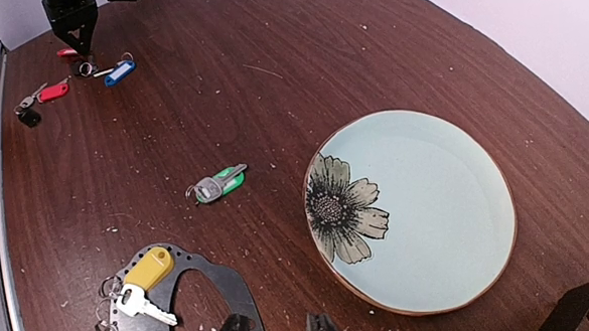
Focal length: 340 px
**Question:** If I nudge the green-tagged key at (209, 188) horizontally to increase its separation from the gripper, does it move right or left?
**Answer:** Left

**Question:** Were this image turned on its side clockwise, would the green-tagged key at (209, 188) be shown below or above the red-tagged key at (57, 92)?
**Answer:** Below

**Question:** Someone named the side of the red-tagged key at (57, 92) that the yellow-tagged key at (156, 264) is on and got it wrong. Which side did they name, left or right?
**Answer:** Left

